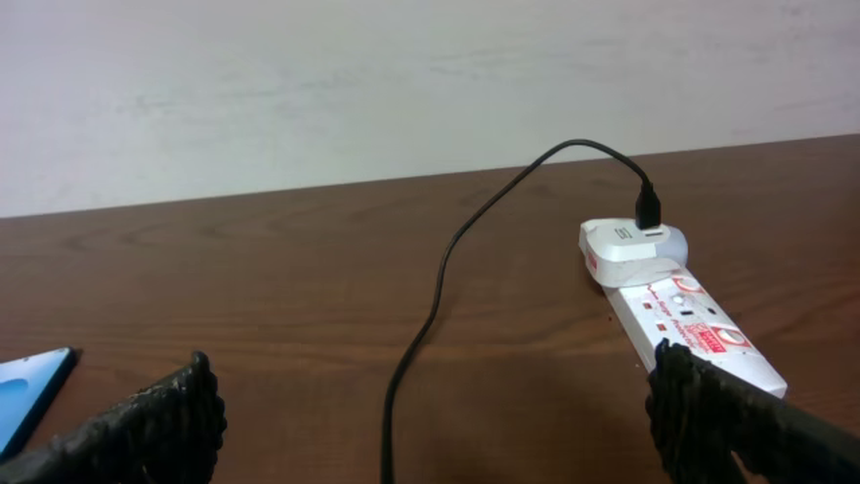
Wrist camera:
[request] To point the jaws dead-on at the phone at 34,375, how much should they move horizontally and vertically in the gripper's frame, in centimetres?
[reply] 31.9 cm to the left and 17.5 cm down
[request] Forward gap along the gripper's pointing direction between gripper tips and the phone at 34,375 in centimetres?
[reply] 19.9 cm
